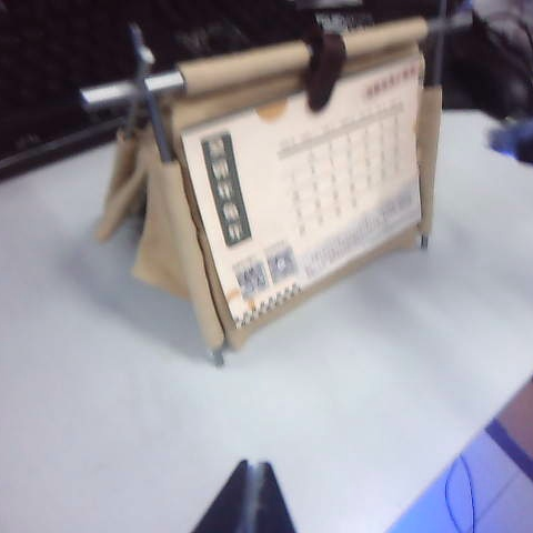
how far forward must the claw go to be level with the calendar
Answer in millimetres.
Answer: That'd be 205 mm.
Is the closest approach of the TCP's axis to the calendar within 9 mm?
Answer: no
